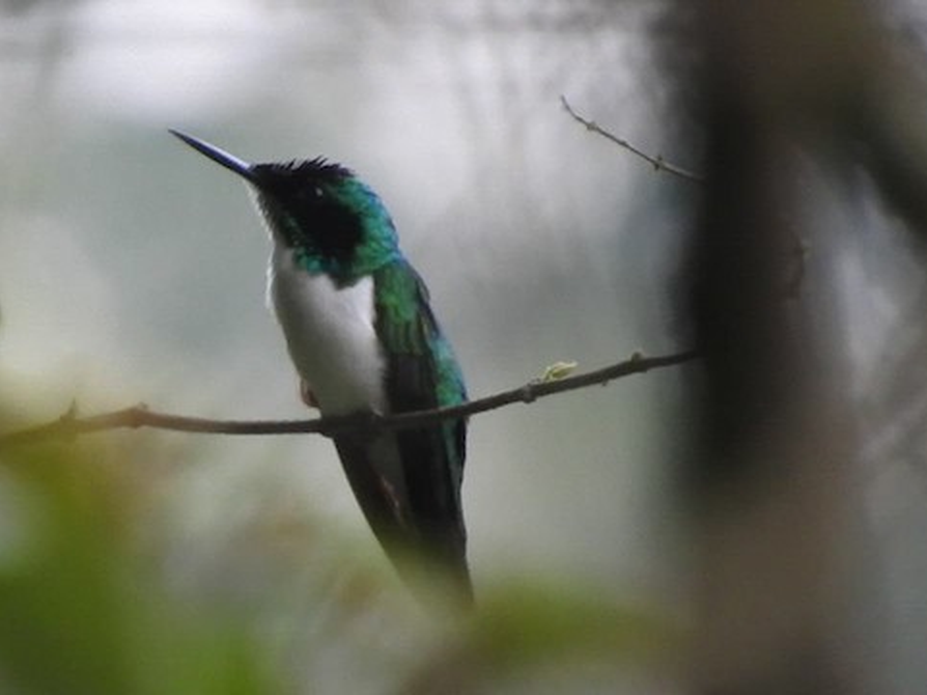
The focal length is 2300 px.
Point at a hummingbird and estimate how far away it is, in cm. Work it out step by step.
Position in the image: (365, 352)
Edges: (292, 163), (466, 603)
Apparent size = sqrt((466 - 292)^2 + (603 - 163)^2) = 473 px
Actual size ≈ 9.4 cm
Depth = focal length * actual size / apparent size = 2300 * 9.4 / 473 = 45.7 cm
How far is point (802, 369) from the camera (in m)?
0.24
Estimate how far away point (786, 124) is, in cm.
23.6
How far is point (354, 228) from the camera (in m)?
0.47
